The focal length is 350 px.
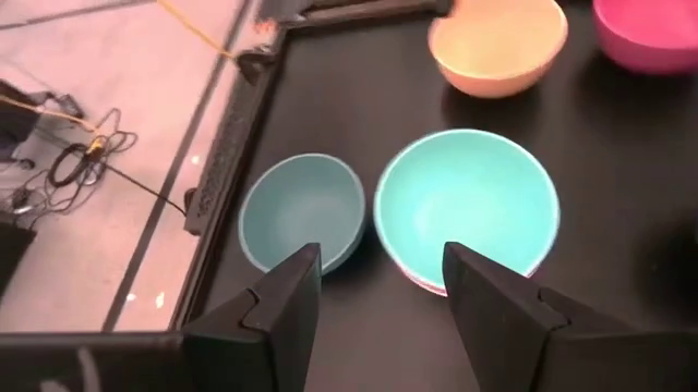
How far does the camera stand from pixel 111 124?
2.179 m

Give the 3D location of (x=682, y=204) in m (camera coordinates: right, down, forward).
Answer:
(0.324, 0.005, 0.342)

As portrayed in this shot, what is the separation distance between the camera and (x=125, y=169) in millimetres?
1960

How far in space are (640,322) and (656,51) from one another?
269 mm

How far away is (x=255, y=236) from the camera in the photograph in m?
0.417

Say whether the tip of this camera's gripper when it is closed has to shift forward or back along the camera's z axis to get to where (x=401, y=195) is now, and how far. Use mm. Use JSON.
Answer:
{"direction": "forward", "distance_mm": 240}

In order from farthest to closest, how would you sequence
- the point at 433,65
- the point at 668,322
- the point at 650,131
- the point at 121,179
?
the point at 121,179
the point at 433,65
the point at 650,131
the point at 668,322

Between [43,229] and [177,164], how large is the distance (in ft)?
2.998

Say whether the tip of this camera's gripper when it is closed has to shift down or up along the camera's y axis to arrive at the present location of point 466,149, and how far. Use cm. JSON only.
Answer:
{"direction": "up", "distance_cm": 6.7}

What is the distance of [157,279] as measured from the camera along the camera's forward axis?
1586 mm

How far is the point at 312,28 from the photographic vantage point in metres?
0.627

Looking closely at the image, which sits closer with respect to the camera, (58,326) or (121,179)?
(58,326)

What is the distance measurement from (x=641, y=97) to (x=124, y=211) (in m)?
2.097

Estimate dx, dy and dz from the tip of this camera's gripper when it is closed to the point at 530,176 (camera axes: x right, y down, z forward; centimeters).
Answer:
(14.5, -3.9, 19.6)

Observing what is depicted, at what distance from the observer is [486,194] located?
355mm

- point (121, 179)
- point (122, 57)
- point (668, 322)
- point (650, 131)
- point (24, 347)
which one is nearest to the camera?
point (24, 347)

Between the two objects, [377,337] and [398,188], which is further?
[377,337]

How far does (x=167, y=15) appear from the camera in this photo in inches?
100.45

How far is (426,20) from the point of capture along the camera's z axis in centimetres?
55.2

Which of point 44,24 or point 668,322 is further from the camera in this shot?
point 44,24

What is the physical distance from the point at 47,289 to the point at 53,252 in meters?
0.204

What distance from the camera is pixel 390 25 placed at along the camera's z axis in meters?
0.571

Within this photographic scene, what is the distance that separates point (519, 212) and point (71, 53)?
353.9 cm

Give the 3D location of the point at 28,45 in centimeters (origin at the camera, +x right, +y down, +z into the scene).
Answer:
(-276.7, -132.3, 299.9)

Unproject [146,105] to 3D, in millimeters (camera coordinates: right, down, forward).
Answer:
(-1265, -583, 2160)

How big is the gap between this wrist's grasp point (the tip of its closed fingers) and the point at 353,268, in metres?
0.317

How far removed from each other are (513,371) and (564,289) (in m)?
0.330
